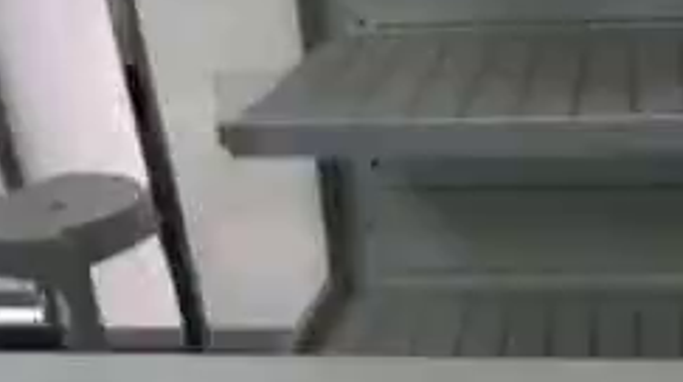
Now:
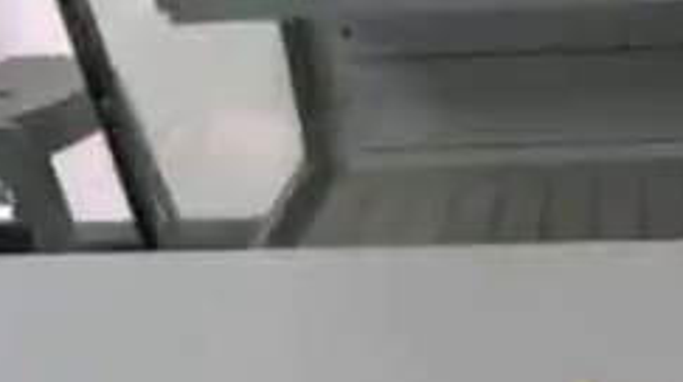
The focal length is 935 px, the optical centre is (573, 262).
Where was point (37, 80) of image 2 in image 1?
[88, 197]
